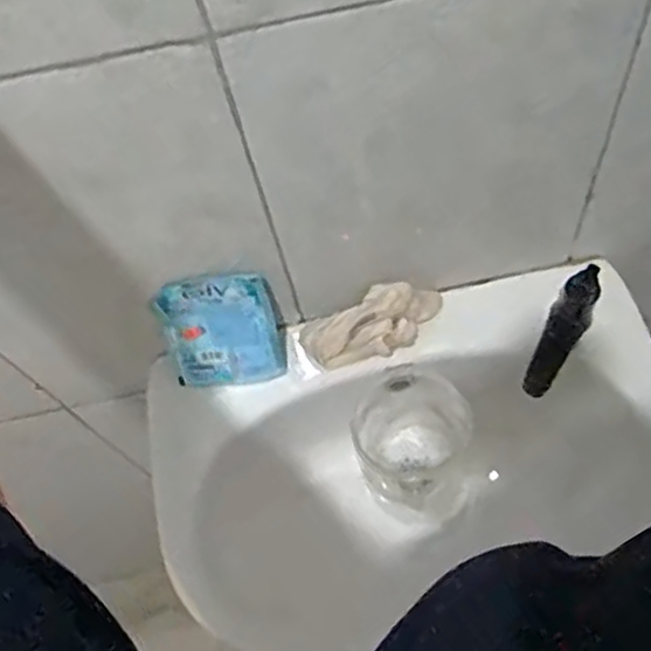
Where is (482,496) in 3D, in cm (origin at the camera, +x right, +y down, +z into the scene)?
(14.4, 15.7, 68.1)

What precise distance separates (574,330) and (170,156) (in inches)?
13.38

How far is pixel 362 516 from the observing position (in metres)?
0.69

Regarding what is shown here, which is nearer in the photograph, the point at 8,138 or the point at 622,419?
the point at 8,138

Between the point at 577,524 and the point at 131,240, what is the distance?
17.15 inches

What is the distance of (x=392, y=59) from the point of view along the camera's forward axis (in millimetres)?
423

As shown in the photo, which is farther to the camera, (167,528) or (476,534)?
(476,534)

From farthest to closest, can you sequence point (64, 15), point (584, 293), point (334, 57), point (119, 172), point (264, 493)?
point (264, 493)
point (584, 293)
point (119, 172)
point (334, 57)
point (64, 15)

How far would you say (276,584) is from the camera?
2.060ft

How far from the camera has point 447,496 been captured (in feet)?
2.27

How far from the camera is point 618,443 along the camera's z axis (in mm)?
628

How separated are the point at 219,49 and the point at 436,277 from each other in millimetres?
321

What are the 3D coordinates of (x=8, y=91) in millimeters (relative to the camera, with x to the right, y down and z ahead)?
(-165, -122, 402)

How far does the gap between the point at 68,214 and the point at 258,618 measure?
344 millimetres

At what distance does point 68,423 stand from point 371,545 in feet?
1.09

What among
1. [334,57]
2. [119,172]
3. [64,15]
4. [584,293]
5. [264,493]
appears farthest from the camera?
[264,493]

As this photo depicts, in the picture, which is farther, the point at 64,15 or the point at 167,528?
the point at 167,528

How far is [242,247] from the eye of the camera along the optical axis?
56.4cm

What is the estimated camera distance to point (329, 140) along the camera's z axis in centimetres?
47.2

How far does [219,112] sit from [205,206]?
90mm

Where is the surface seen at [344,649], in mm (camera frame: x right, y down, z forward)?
(16, 269, 621)

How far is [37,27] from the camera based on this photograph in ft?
1.22

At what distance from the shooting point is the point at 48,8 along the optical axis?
36.5cm
